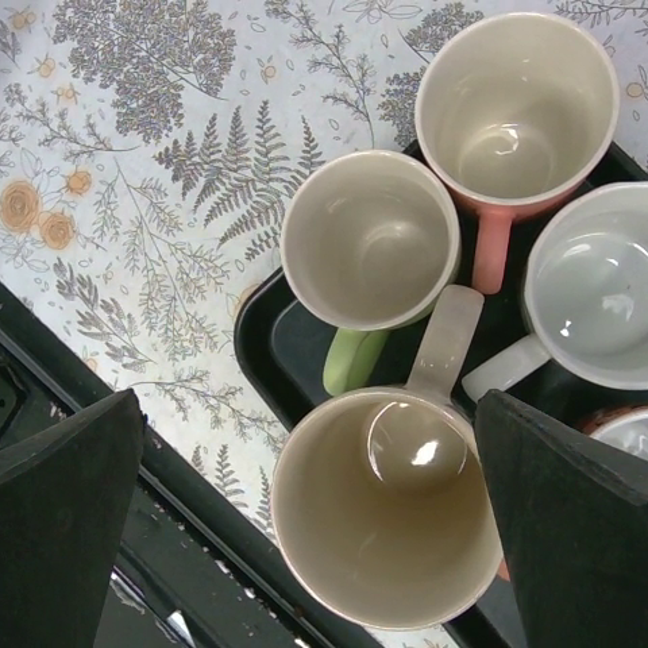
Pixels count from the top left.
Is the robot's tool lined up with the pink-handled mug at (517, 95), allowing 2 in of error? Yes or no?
No.
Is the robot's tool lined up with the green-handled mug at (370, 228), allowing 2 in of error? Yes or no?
No.
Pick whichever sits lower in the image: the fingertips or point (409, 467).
In the image, point (409, 467) appears lower than the fingertips.
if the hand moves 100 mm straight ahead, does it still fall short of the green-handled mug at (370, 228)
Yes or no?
Yes.
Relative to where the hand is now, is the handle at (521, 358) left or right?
Right, no doubt.
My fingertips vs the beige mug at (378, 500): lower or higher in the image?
In the image, the fingertips appear higher than the beige mug at (378, 500).
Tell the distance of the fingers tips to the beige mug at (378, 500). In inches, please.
The beige mug at (378, 500) is 6 in away.
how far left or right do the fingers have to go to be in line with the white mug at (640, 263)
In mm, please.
Approximately 180 mm to the right.
